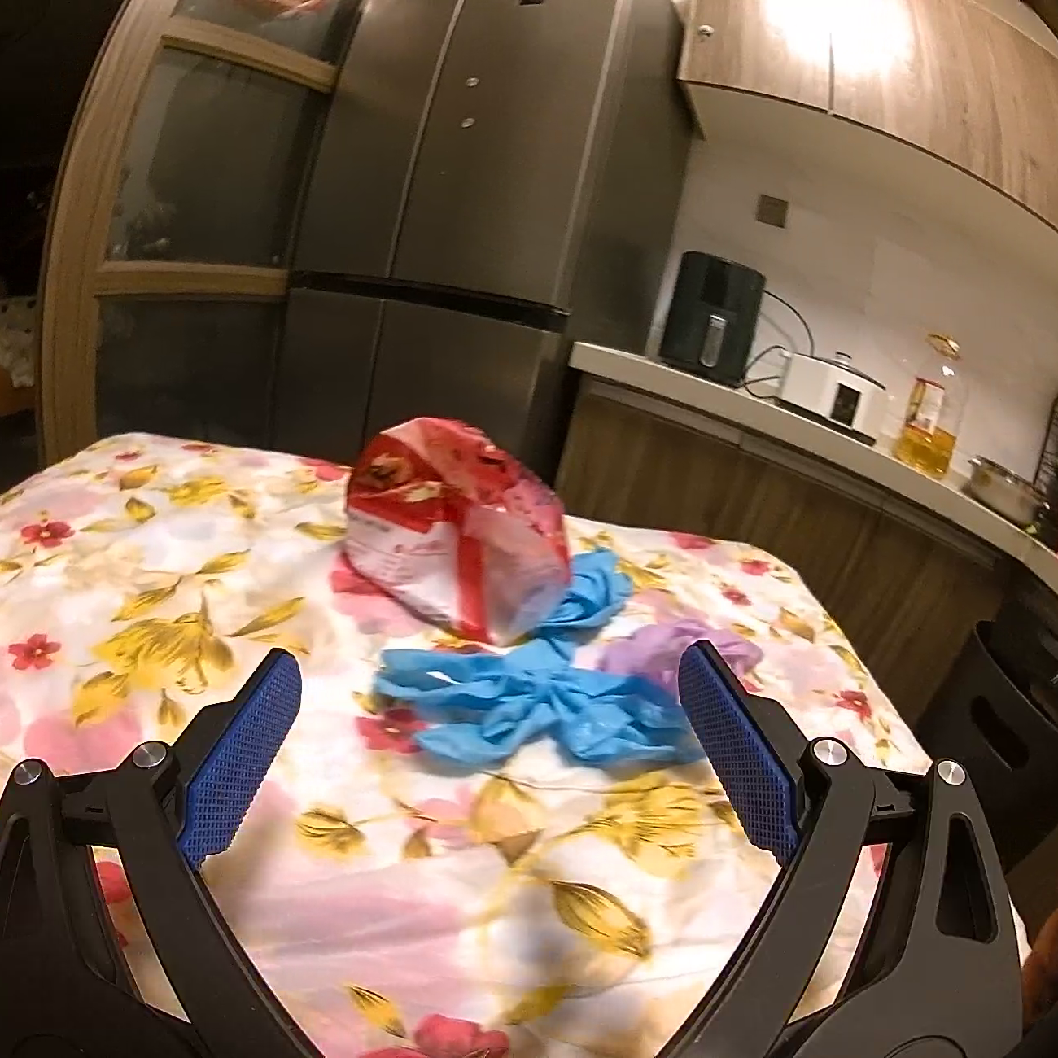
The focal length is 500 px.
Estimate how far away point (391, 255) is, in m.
0.872
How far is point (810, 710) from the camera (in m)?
0.274
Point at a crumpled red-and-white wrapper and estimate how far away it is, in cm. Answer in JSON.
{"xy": [455, 528], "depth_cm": 27.4}
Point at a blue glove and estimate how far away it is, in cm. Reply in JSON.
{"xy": [528, 709], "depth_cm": 20.0}
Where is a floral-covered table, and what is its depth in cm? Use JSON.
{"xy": [88, 570], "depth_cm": 21.5}
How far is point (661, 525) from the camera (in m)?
0.887
